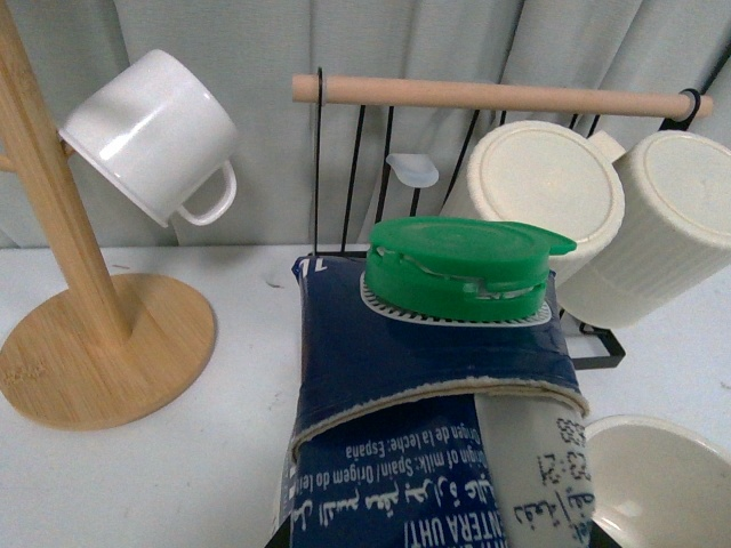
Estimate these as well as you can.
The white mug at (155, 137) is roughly 8.8 centimeters across.
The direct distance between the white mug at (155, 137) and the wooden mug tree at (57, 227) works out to 6.9 centimeters.
